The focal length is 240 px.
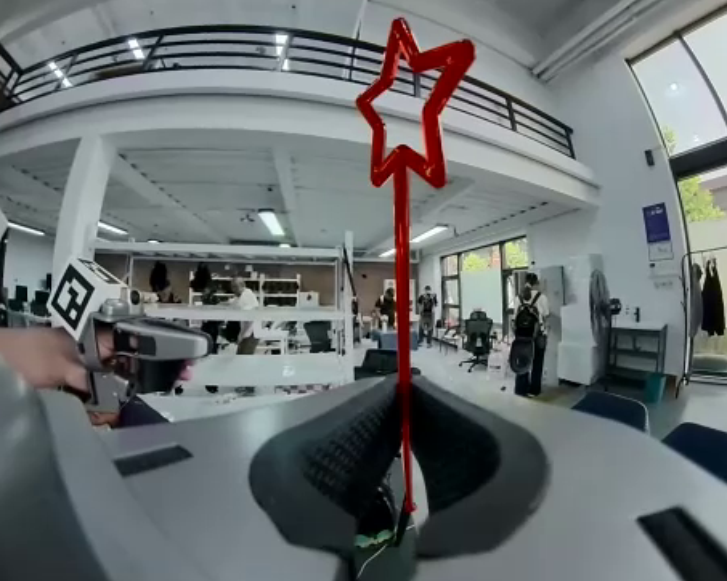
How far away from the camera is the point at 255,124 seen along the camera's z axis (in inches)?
60.72

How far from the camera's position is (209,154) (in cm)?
237.3

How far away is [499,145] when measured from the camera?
1.971 m

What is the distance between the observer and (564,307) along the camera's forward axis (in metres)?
2.885

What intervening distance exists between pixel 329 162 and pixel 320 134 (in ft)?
3.398

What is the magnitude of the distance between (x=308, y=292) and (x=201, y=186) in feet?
12.457

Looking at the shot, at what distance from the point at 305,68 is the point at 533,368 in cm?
488.9

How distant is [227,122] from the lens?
1.500m

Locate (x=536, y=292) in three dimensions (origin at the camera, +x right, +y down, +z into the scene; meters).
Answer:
(2.570, 0.106, 3.084)

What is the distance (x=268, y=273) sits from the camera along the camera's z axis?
20.474ft

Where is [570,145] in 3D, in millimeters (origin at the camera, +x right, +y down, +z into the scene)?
(3468, -2395, 2725)

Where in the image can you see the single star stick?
[402, 243]

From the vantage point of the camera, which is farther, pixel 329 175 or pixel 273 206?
pixel 273 206

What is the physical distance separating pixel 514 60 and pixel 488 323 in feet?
17.531

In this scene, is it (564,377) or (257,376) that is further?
(564,377)

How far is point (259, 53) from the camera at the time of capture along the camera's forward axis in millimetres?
1755

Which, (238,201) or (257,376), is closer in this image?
(257,376)

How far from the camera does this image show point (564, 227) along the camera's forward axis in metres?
3.237
